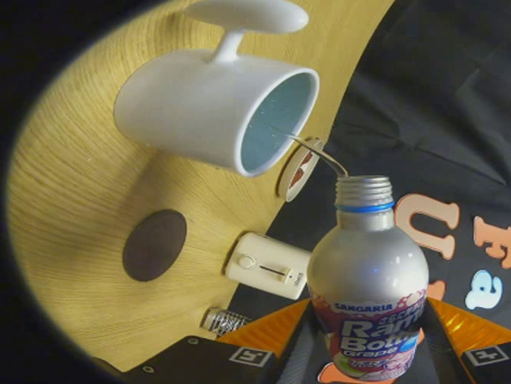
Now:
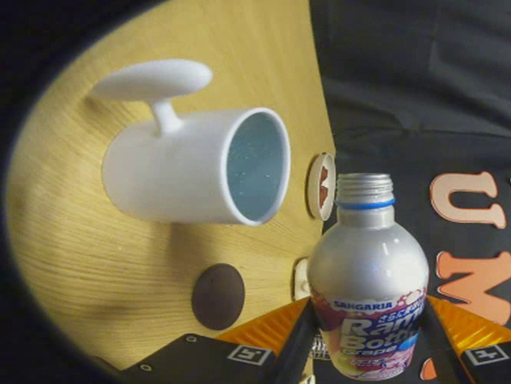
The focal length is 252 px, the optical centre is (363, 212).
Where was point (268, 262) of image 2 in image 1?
[217, 224]
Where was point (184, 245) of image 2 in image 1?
[150, 179]
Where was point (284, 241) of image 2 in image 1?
[241, 208]
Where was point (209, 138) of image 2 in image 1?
[253, 80]
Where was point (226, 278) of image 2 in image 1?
[172, 228]
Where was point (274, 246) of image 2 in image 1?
[230, 210]
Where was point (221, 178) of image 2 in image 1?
[243, 120]
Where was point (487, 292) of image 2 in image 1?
hidden
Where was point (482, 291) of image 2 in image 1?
hidden
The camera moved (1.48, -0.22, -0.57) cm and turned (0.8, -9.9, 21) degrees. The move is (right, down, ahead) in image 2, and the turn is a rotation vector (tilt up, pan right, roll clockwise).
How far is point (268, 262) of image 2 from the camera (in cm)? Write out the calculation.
Match in image 1: (217, 224)
Lens distortion: too large to triangulate
Depth by eye ~ 35.9 cm
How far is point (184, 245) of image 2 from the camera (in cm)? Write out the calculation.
Match in image 1: (150, 179)
Lens distortion: too large to triangulate
Depth by eye ~ 16.4 cm
